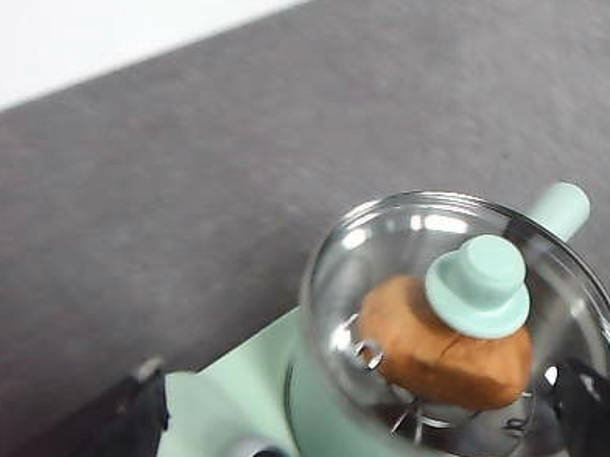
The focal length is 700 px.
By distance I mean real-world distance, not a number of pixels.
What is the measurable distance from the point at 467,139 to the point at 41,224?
1.218 ft

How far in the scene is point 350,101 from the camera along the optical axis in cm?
66.0

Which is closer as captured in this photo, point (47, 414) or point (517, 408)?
point (517, 408)

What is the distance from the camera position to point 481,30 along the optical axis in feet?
2.55

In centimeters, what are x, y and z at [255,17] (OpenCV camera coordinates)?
(-5.0, -21.6, 72.8)

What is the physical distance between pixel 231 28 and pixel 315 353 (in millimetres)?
472

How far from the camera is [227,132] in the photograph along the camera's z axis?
23.98 inches

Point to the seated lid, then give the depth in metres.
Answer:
(462,328), 0.309 metres

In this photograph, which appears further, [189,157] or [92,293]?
[189,157]

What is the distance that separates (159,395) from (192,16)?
59.6cm

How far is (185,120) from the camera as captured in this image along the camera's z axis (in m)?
0.61

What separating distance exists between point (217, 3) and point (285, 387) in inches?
16.68

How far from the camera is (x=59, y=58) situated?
0.60 m

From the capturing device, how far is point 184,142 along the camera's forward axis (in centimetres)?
59.4

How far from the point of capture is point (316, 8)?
2.478ft

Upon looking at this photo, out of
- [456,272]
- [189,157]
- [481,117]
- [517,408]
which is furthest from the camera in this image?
[481,117]

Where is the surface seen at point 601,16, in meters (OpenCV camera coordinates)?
(0.361, -0.259, 0.834)

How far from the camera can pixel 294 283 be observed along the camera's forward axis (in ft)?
1.68
